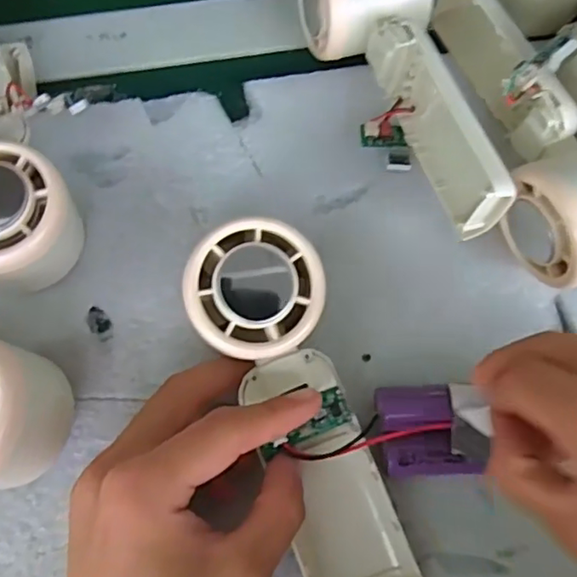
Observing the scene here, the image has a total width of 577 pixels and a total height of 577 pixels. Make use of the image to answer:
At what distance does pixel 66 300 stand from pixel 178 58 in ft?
0.50

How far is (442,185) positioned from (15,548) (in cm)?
24.6

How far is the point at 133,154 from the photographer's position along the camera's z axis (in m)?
0.29

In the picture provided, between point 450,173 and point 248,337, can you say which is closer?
point 248,337

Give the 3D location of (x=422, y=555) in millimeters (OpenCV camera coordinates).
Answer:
(54, 109, 265)

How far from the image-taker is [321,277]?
0.766ft

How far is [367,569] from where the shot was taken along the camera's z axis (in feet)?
0.85

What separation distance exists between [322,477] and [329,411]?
33 millimetres

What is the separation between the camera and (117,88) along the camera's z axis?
0.30 metres

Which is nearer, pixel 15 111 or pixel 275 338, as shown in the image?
pixel 275 338

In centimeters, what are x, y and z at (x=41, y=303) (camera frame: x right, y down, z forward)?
(-11.7, 0.7, 26.4)

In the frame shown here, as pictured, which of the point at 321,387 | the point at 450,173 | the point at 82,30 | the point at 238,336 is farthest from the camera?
the point at 82,30

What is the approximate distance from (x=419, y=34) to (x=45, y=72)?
0.20m

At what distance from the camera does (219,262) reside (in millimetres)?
226

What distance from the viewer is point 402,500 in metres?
0.27

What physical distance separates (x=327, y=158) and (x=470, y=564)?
0.19 metres

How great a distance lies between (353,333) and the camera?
0.28m

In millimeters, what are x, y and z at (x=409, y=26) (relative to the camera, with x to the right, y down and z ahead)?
(56, -122, 264)

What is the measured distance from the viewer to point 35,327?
10.23 inches

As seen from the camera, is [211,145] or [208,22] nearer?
[211,145]

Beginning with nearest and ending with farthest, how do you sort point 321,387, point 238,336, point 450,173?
point 238,336, point 321,387, point 450,173

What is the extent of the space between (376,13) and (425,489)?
0.723ft

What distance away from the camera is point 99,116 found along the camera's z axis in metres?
0.29
